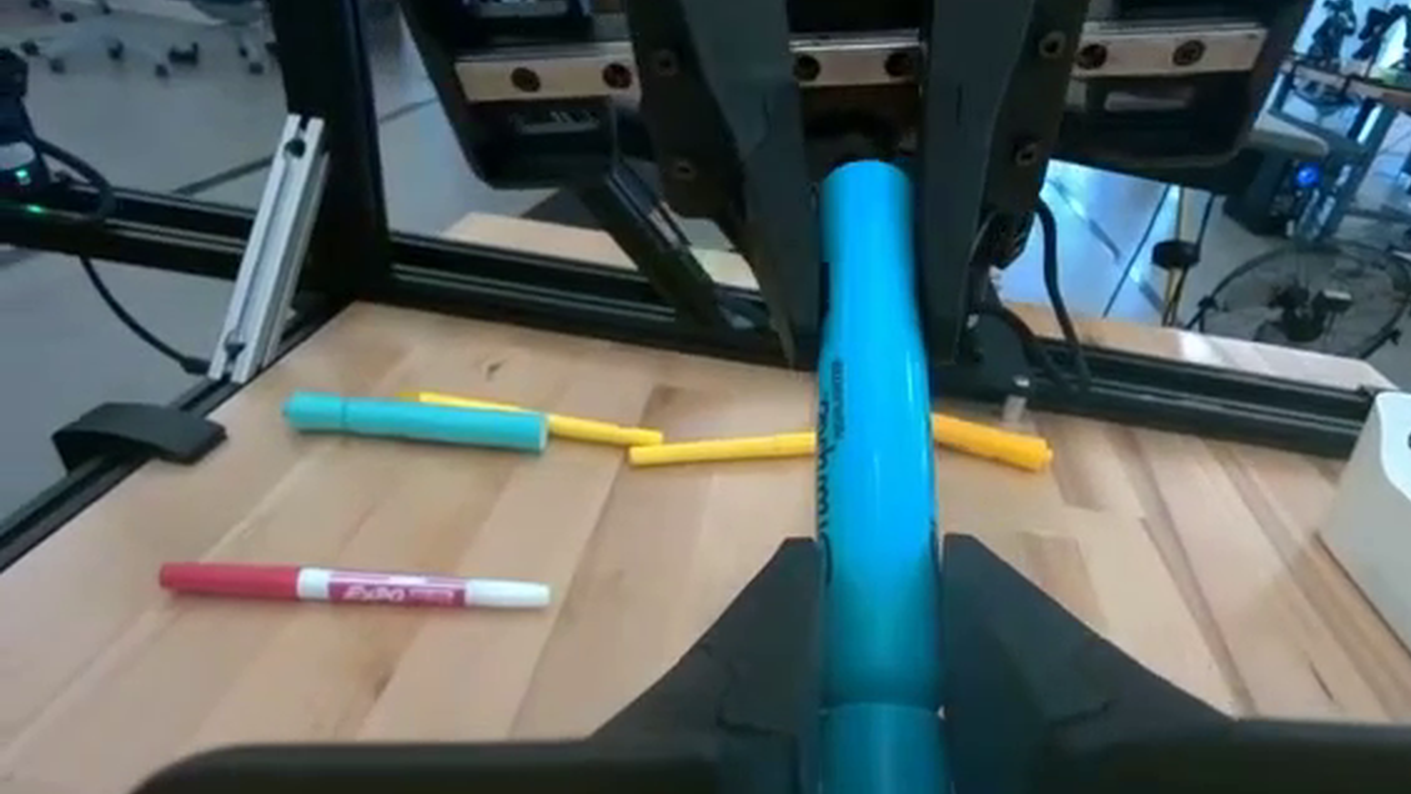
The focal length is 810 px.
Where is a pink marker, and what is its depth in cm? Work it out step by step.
Location: (231, 580)
Endpoints: (160, 577), (547, 594)
Size in pixels = sqrt((547 - 160)^2 + (594 - 577)^2) = 387 px
True size ≈ 13.4 cm
Depth = focal length * true size / size in pixels = 810 * 13.4 / 387 = 28.0 cm
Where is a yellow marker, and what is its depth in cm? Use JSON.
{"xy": [585, 430], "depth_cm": 40.5}
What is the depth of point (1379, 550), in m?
0.395
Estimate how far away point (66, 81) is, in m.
3.265
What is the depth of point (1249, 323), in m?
2.480
